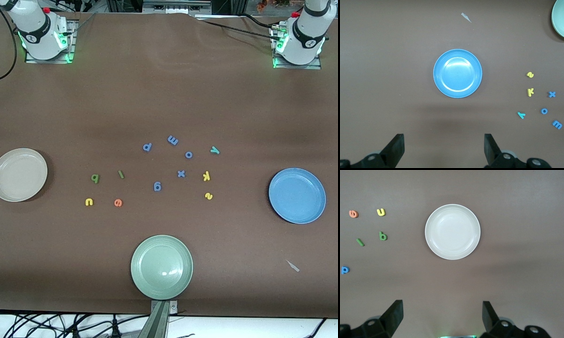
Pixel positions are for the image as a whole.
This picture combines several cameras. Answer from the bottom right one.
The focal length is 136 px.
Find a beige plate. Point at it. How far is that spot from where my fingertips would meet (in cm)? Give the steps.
Where the fingertips would meet: at (443, 303), depth ≈ 16.4 cm
Beige plate: at (452, 231), depth ≈ 50.4 cm
Forward = object depth − fingertip depth = 50.4 − 16.4 = 34.0 cm
Right of the fingertips ≈ 1.0 cm
Down from the fingertips ≈ -14.4 cm
Total distance = √(forward² + right² + down²) = √(34.0² + 1.0² + (-14.4)²) = 36.9 cm
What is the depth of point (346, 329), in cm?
9.9
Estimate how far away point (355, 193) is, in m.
0.47
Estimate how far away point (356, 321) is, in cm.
61.1
